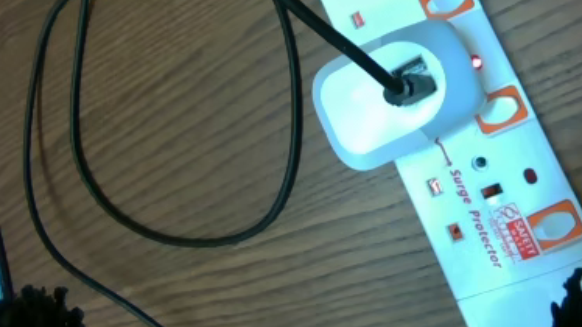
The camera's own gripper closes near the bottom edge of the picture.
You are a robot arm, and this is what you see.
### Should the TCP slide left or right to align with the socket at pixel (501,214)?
right

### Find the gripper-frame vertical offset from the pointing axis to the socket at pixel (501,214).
down by 0.052 m

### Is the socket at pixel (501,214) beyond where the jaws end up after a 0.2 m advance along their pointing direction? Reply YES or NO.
NO

